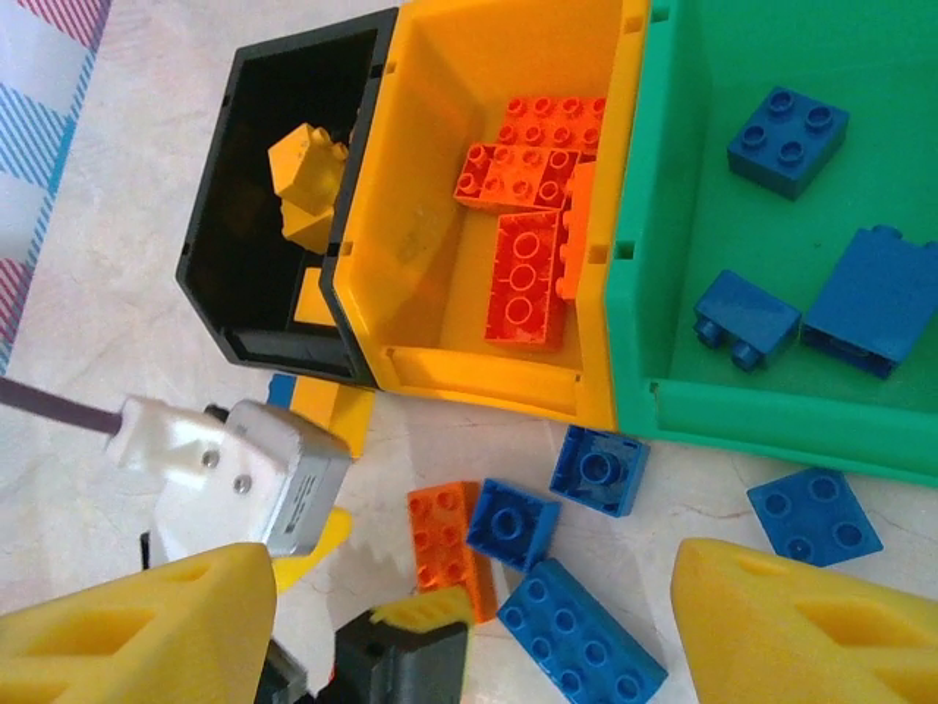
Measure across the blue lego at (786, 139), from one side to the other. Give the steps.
Actual size ≈ 3.5 cm
Edge pixels: (753, 113), (821, 166)
Apparent size = sqrt((821 - 753)^2 + (166 - 113)^2) = 86 px
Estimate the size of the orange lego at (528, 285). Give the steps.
Actual size ≈ 6.4 cm
Edge pixels: (522, 344), (536, 213)
Apparent size = sqrt((536 - 522)^2 + (344 - 213)^2) = 132 px
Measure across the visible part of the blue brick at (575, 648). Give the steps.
Actual size ≈ 3.5 cm
Edge pixels: (548, 675), (610, 614)
Apparent size = sqrt((610 - 548)^2 + (675 - 614)^2) = 87 px
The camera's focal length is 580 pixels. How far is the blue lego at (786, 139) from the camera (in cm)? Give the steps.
Distance = focal length * actual size / apparent size = 580 * 3.5 / 86 = 23.6 cm
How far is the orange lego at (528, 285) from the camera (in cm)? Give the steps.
Distance = focal length * actual size / apparent size = 580 * 6.4 / 132 = 28.1 cm
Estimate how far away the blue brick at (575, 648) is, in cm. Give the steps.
Distance = focal length * actual size / apparent size = 580 * 3.5 / 87 = 23.3 cm
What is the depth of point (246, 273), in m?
0.346
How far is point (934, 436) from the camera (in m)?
0.169
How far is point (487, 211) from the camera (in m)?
0.309
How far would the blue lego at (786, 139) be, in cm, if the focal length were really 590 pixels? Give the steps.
Distance = focal length * actual size / apparent size = 590 * 3.5 / 86 = 24.0 cm
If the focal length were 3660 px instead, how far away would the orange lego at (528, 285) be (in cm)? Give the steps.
Distance = focal length * actual size / apparent size = 3660 * 6.4 / 132 = 177.5 cm
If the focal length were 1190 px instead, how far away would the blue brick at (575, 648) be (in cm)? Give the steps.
Distance = focal length * actual size / apparent size = 1190 * 3.5 / 87 = 47.9 cm
